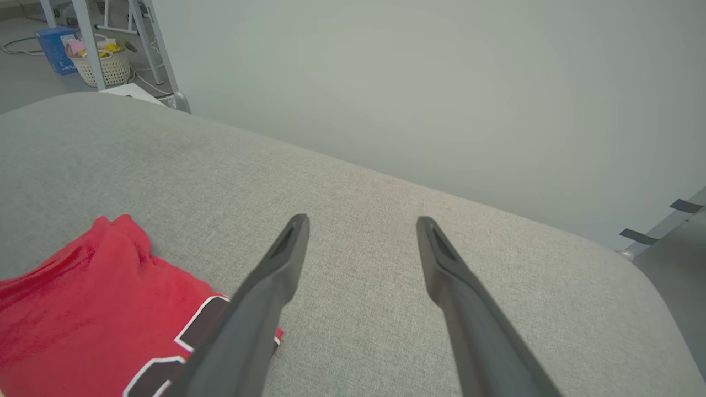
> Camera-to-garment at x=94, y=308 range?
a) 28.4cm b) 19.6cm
b
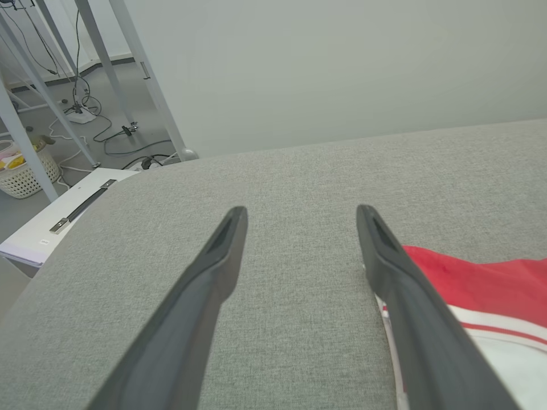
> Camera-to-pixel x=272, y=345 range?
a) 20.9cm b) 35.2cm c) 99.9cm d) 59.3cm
a
